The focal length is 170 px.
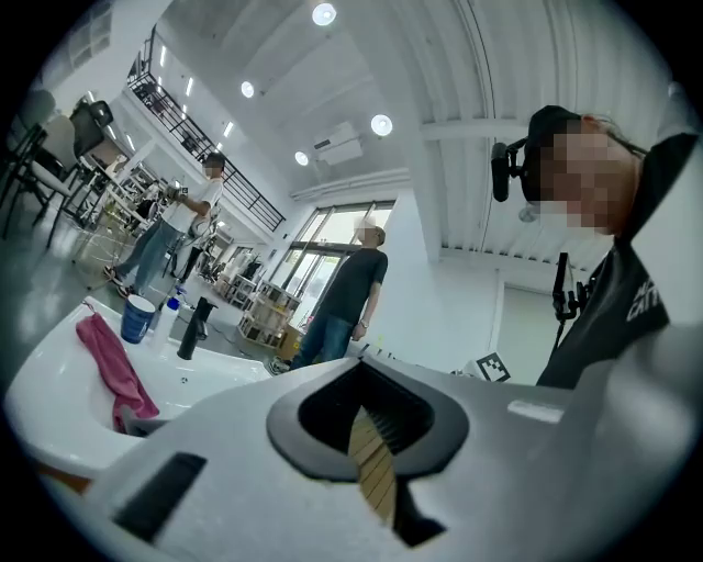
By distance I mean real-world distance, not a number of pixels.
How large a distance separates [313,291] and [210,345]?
2807mm

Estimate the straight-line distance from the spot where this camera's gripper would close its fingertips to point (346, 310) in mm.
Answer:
1072

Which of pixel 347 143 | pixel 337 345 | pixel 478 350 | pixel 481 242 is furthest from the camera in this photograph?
pixel 347 143

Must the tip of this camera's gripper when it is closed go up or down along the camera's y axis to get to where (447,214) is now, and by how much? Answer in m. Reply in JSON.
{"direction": "up", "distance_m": 0.907}

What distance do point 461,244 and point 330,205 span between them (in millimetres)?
4787

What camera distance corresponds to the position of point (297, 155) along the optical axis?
179.87 inches

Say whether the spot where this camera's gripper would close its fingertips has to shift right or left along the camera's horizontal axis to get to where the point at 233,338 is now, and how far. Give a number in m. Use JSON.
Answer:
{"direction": "left", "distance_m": 1.588}

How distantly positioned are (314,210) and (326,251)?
2.594 meters

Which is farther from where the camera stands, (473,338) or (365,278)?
(473,338)

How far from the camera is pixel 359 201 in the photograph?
5052mm

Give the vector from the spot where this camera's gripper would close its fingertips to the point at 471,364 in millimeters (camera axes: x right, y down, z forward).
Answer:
(172, 87, 105)

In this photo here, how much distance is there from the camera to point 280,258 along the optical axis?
516.6 centimetres

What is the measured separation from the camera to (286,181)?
5944 mm

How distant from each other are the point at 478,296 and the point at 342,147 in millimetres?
5004

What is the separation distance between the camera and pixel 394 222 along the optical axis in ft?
11.738

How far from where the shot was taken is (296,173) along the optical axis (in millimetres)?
5751

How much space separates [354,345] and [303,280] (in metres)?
2.566

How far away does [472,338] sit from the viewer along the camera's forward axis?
1896 mm

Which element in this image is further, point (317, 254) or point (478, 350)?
point (317, 254)

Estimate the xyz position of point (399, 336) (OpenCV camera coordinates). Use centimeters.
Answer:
(61.6, 88.9, 235.0)

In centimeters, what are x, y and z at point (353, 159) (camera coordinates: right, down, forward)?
(-14.8, -372.4, 463.0)

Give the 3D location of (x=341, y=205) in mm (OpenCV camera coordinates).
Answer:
(-583, -2486, 5520)

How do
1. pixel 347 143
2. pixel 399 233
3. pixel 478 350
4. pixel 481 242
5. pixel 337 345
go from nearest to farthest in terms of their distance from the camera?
pixel 337 345, pixel 478 350, pixel 481 242, pixel 399 233, pixel 347 143

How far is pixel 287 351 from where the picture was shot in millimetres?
2134

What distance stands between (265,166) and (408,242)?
6.025m

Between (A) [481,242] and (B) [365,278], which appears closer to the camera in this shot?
(B) [365,278]

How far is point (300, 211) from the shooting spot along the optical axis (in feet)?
20.095
